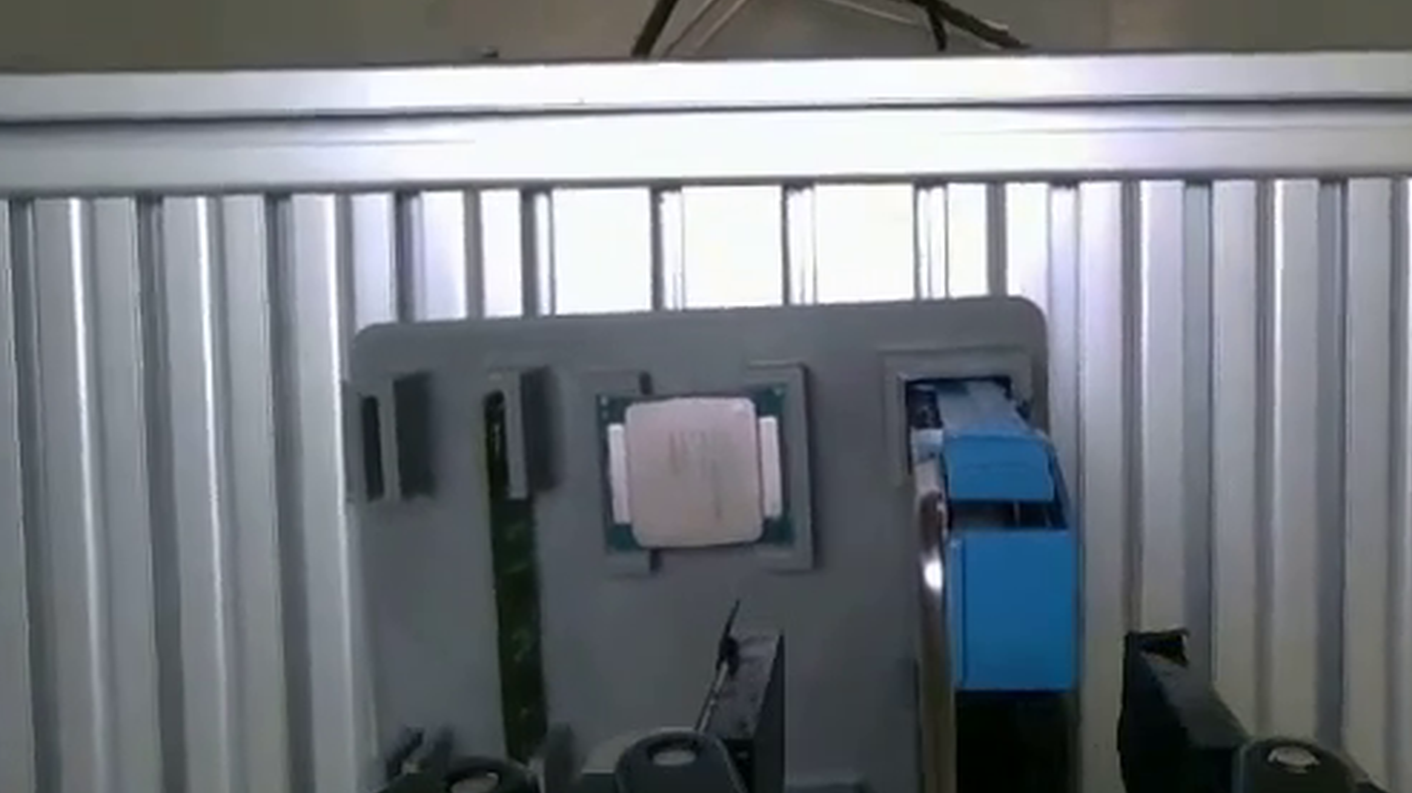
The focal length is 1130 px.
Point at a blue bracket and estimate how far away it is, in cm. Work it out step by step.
Pixel: (1015, 559)
Edges: (950, 546), (1071, 524)
Size in the image = sqrt((1071 - 950)^2 + (546 - 524)^2) = 123 px
Real size: about 2.0 cm
Depth = focal length * real size / size in the image = 1130 * 2.0 / 123 = 18.4 cm
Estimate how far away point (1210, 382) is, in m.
0.34
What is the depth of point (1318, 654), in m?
0.34
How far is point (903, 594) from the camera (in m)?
0.33
